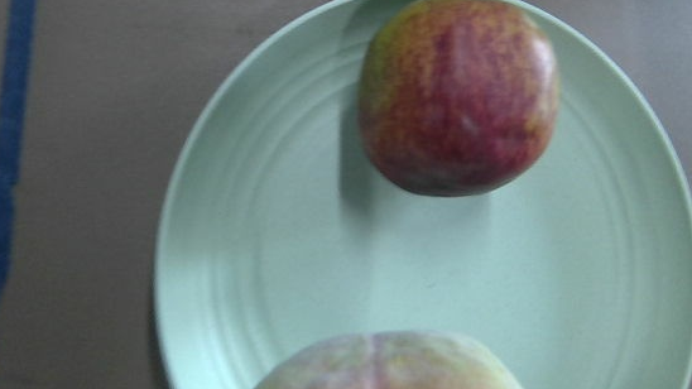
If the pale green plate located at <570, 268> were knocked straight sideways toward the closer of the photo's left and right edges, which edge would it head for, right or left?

right

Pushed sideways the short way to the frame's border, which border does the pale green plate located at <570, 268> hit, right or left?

right

